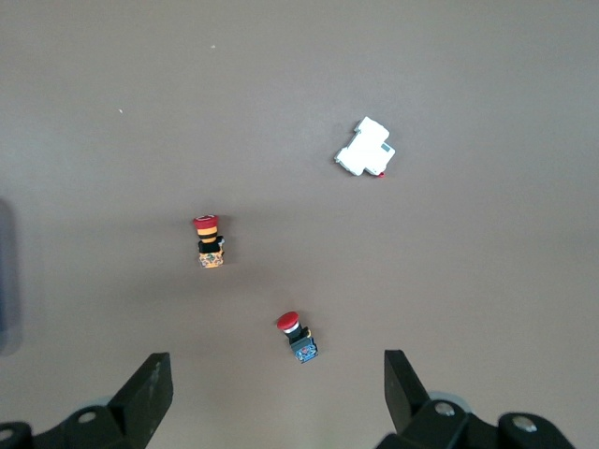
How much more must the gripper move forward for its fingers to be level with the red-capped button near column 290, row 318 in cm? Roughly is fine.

41 centimeters

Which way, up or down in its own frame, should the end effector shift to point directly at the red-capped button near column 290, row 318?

down

